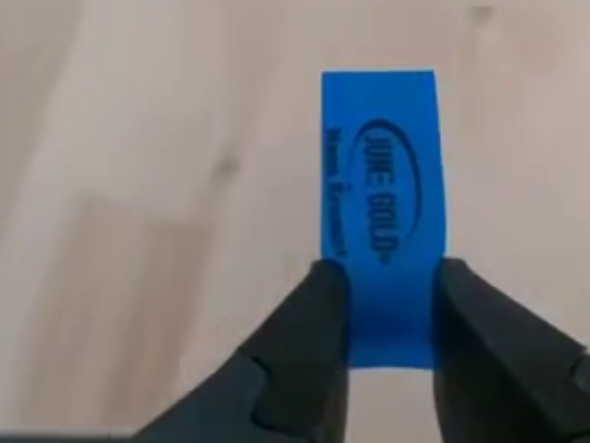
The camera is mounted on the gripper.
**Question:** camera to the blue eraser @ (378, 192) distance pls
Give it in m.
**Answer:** 0.11 m from the camera.

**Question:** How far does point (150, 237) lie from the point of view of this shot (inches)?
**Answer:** Roughly 6 in from the viewpoint.

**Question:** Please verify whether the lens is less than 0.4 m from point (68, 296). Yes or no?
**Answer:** Yes

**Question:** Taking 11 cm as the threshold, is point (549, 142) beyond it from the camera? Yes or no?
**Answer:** Yes

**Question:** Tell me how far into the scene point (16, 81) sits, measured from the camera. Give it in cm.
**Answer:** The camera is 17 cm from point (16, 81).

